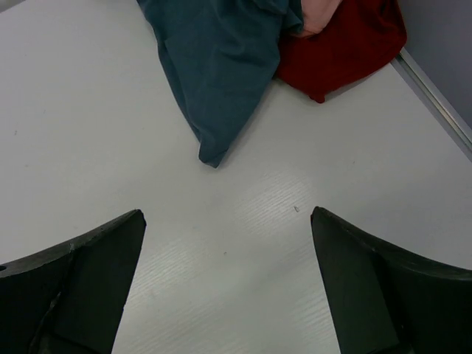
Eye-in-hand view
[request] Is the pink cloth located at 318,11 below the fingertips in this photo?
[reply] no
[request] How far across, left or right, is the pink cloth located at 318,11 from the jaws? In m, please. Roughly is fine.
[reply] 0.10 to the right
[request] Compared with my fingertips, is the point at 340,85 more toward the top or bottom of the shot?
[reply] top
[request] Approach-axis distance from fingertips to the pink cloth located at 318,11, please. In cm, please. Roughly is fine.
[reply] 28
